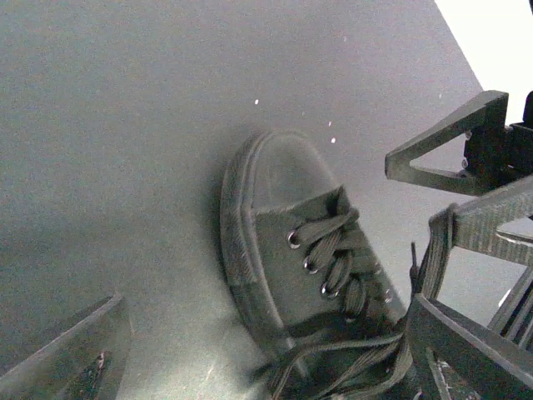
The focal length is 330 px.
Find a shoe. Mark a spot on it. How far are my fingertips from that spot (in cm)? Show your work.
Where the fingertips would meet: pixel (269, 315), depth ≈ 9.6 cm
Shoe: pixel (319, 304), depth ≈ 17.2 cm
Forward = object depth - fingertip depth = 17.2 - 9.6 = 7.6 cm
Right of the fingertips ≈ 2.7 cm
Down from the fingertips ≈ 2.1 cm
Total distance = √(forward² + right² + down²) = √(7.6² + 2.7² + 2.1²) = 8.3 cm
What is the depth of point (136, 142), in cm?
18.4
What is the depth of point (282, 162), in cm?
18.6
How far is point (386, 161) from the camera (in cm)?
20.2
